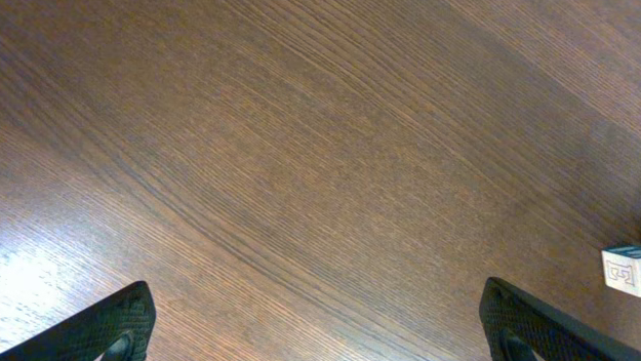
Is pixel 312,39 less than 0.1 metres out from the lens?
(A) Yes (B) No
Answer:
(B)
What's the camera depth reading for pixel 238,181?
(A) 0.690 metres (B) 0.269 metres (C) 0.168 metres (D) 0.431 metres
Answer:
(B)
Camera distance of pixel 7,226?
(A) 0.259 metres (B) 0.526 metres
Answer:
(A)
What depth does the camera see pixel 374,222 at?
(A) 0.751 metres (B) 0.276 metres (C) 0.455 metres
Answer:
(B)
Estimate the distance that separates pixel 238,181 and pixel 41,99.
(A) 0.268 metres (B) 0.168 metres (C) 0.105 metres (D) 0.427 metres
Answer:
(B)
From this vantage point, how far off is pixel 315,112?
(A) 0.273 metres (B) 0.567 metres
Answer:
(A)
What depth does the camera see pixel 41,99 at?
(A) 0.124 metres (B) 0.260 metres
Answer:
(B)
